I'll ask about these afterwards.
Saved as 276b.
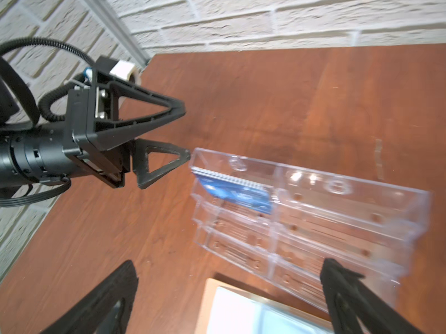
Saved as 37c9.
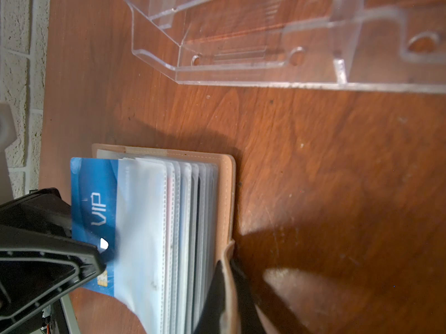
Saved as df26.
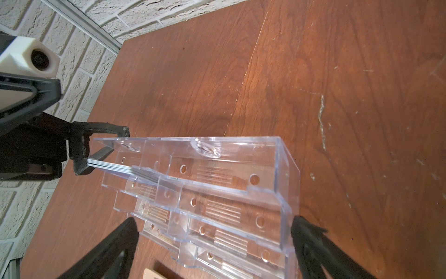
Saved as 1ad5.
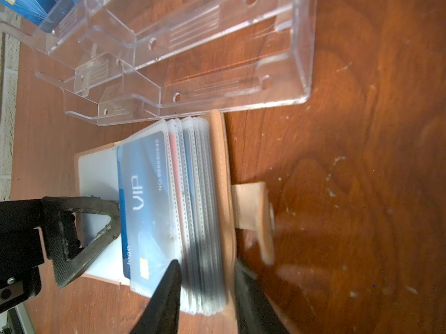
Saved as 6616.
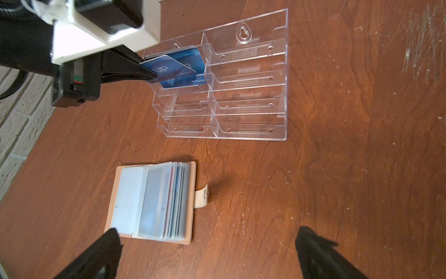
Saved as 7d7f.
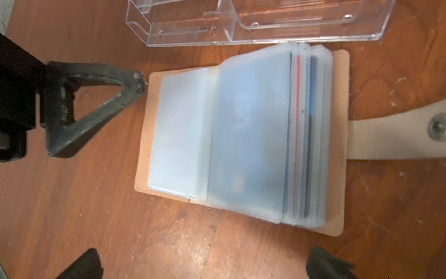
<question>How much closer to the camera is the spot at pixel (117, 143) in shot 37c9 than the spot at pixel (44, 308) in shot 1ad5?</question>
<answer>92 millimetres.</answer>
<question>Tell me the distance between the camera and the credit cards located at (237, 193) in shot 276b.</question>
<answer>215 millimetres.</answer>
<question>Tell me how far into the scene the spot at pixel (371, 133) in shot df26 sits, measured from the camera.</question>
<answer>124 millimetres.</answer>
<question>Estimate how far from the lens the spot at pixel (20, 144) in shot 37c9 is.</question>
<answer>473 millimetres.</answer>
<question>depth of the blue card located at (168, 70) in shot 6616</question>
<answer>247 millimetres.</answer>
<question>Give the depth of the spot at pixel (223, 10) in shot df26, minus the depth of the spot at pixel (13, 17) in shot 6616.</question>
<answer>154 millimetres.</answer>
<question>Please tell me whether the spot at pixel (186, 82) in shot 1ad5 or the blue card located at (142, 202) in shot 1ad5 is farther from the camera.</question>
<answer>The spot at pixel (186, 82) in shot 1ad5.</answer>
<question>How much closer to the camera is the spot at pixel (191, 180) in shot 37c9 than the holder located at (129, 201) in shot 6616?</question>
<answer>188 millimetres.</answer>
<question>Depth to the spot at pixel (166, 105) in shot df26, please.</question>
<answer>289 millimetres.</answer>
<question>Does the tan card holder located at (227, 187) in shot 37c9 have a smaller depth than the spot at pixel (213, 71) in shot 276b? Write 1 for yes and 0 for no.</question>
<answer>1</answer>
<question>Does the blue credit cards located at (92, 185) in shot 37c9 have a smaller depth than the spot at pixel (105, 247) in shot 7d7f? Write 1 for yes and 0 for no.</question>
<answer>1</answer>
